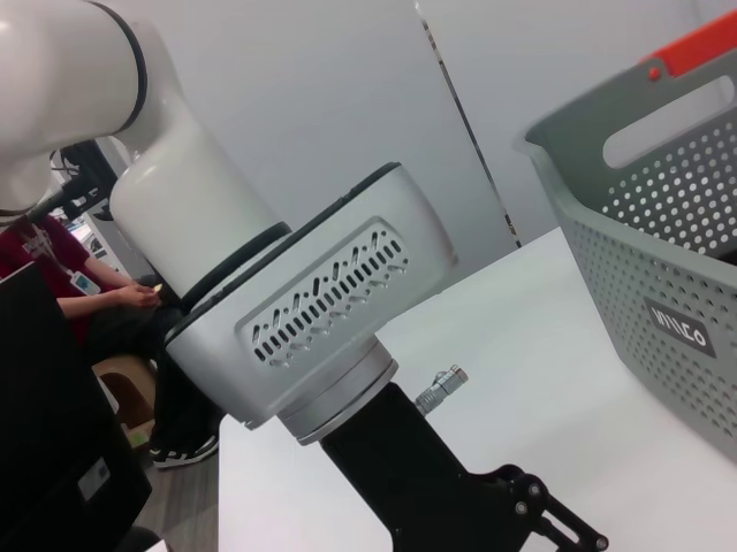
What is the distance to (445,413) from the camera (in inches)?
23.23

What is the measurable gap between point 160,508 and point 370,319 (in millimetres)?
2174

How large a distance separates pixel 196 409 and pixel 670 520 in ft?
7.177

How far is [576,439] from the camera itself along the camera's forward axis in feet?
1.603

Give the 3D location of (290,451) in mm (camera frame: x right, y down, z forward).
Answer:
(-80, 161, 656)

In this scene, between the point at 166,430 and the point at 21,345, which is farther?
the point at 166,430

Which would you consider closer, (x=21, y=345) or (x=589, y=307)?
(x=589, y=307)

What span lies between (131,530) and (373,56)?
74.4cm

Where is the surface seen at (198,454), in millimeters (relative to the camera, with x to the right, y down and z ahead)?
(-612, 604, 2426)

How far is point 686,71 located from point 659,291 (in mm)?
229

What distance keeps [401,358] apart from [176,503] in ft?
5.733

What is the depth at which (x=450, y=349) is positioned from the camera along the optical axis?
0.683m

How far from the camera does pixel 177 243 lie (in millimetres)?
322

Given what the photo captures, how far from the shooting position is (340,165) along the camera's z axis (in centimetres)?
86.2

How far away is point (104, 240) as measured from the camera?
3.453m

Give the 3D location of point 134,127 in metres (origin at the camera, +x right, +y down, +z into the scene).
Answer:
(-0.117, -0.075, 0.341)

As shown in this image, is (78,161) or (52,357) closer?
(52,357)

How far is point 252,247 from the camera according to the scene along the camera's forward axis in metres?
0.323

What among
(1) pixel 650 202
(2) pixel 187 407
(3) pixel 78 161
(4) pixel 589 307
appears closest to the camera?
(1) pixel 650 202

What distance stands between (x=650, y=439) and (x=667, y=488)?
0.045 m

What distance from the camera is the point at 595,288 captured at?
0.478m

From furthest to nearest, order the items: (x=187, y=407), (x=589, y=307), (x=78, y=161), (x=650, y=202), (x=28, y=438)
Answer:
1. (x=187, y=407)
2. (x=78, y=161)
3. (x=28, y=438)
4. (x=589, y=307)
5. (x=650, y=202)

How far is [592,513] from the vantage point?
1.395 ft
